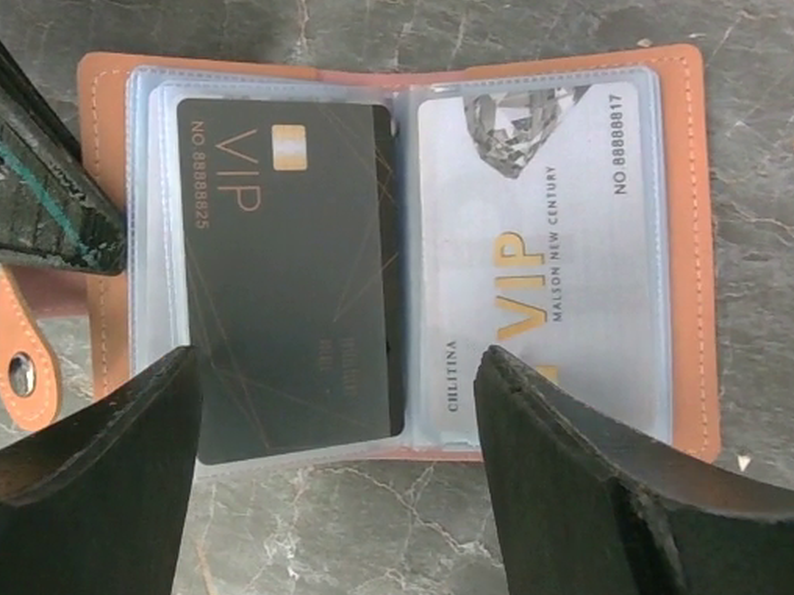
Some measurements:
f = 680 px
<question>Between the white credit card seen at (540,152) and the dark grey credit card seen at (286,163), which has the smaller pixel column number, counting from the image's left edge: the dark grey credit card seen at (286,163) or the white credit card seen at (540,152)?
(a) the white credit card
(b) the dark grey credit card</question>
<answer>b</answer>
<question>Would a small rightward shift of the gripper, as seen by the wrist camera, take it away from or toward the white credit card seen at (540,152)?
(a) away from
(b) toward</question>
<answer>b</answer>
